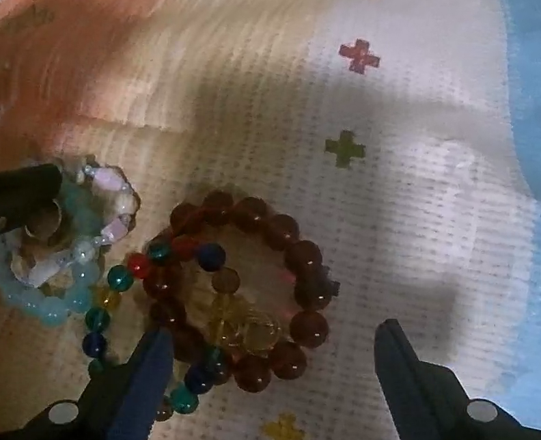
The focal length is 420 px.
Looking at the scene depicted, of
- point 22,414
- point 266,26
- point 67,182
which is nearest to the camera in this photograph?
point 22,414

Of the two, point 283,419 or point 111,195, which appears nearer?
point 283,419

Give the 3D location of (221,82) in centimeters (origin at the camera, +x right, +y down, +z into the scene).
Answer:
(-2.2, -6.1, 17.8)

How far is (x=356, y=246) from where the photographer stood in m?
0.154

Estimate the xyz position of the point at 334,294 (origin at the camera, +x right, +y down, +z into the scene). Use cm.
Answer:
(2.3, 2.7, 14.8)

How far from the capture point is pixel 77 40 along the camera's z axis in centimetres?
18.7

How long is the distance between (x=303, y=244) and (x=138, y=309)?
2.57 inches

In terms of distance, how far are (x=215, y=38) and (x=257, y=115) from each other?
0.051 meters

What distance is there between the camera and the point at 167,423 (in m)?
0.132

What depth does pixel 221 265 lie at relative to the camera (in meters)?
0.141

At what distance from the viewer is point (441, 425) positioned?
0.071 meters

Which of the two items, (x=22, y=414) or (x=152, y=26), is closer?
(x=22, y=414)

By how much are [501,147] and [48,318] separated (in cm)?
20.6

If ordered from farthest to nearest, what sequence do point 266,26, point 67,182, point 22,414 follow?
point 266,26 > point 67,182 > point 22,414

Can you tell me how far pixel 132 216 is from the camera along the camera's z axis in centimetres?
15.9

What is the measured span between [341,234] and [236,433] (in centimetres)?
8.2

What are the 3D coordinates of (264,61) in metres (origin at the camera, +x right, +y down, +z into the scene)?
(-0.003, -0.072, 0.182)

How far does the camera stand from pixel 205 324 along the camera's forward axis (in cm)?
14.4

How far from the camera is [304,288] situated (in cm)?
14.8

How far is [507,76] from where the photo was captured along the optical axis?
18.9 cm

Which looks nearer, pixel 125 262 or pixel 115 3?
pixel 125 262

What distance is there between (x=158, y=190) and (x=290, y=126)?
0.194 feet

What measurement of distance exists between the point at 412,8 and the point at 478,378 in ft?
0.621
